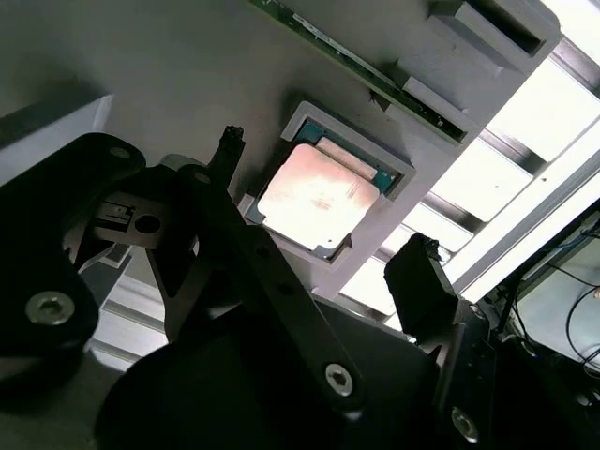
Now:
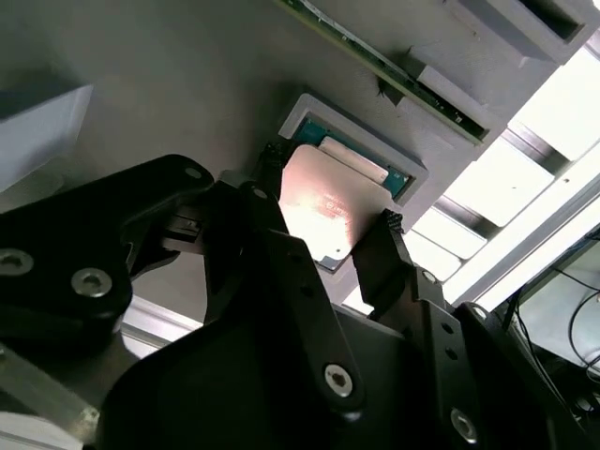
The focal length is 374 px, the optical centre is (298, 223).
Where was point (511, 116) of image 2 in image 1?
[488, 120]
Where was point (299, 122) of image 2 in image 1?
[299, 125]
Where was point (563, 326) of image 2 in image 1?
[561, 322]
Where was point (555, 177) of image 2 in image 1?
[534, 177]
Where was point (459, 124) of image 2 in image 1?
[440, 127]
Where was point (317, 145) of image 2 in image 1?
[314, 145]
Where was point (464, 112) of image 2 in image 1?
[445, 116]
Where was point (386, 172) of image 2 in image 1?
[375, 171]
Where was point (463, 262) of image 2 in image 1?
[452, 254]
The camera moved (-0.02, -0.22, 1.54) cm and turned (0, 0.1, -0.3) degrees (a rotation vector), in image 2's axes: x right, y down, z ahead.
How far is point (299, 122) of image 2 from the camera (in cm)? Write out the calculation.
Same point in image 1: (299, 125)
Lens distortion: small
Corrected for the turn = (299, 125) rotated by (0, -0.1, 0.3) degrees = (299, 125)
Disparity in y = 125 - 122 = 3 px, too small to triangulate
Estimated depth ≈ 13.1 cm
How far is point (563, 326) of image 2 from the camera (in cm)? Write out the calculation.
Same point in image 1: (561, 322)
Lens distortion: small
Corrected for the turn = (561, 322) rotated by (0, -0.1, 0.3) degrees = (560, 323)
Disparity in x = 560 - 563 = -3 px, too small to triangulate
Estimated depth ≈ 120.6 cm
